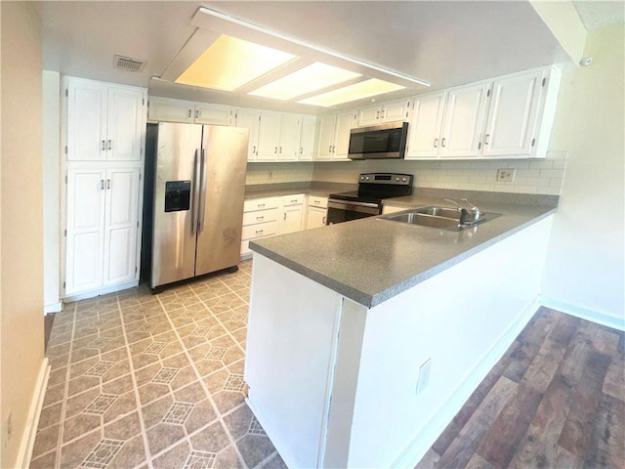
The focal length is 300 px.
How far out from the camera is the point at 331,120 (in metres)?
4.27

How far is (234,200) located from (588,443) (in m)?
3.20

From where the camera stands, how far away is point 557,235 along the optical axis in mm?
2805

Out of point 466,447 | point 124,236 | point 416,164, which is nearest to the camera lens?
point 466,447

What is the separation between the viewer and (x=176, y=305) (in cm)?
272

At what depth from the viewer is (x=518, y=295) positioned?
7.79ft

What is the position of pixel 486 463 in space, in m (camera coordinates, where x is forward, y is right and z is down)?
(1.34, 0.78, 1.02)

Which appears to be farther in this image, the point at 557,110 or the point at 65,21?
the point at 557,110

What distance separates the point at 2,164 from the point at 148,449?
50.4 inches

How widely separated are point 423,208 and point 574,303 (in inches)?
68.7

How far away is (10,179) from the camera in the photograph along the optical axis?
1088mm

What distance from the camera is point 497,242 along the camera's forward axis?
173cm

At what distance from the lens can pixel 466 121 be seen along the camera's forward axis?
2828mm

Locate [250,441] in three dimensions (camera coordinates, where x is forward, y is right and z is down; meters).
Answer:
(1.42, -0.29, 0.97)

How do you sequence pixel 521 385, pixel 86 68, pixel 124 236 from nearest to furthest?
pixel 521 385
pixel 86 68
pixel 124 236

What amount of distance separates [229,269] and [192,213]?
0.89m

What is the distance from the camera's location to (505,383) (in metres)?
1.85

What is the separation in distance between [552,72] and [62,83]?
3.84 meters

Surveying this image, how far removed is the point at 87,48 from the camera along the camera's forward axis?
189cm

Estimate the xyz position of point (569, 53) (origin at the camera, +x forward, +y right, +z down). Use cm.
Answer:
(213, 182, -128)

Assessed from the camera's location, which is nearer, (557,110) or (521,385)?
(521,385)

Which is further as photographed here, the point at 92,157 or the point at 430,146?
the point at 430,146

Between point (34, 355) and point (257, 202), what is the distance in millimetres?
2633
